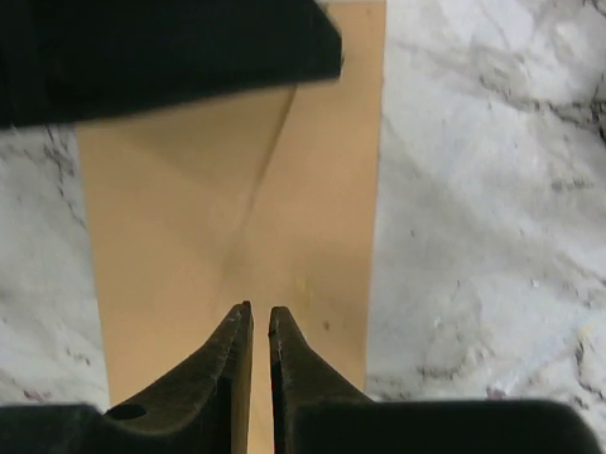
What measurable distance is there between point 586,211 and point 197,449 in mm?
155

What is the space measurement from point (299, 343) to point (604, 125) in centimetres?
12.5

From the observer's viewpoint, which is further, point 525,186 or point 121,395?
point 121,395

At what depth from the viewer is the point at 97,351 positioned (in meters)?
0.208

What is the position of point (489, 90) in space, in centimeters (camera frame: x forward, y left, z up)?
(16.4, -6.0, 4.4)

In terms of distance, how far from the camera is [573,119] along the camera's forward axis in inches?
6.44

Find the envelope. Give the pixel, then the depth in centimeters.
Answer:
(240, 201), 18.1 centimeters

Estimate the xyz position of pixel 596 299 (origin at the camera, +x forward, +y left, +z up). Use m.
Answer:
(0.178, -0.104, -0.026)

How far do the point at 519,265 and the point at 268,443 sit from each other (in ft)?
0.409

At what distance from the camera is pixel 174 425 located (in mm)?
63

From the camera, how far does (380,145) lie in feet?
0.563

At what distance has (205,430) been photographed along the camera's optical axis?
76 mm

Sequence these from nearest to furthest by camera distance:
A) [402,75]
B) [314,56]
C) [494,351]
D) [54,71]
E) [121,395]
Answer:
[54,71] < [314,56] < [402,75] < [494,351] < [121,395]

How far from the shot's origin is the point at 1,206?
0.195 metres

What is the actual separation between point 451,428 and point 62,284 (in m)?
0.202

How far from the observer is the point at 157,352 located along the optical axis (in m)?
0.203

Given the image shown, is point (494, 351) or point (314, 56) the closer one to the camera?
point (314, 56)

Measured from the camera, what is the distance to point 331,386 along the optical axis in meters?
0.085
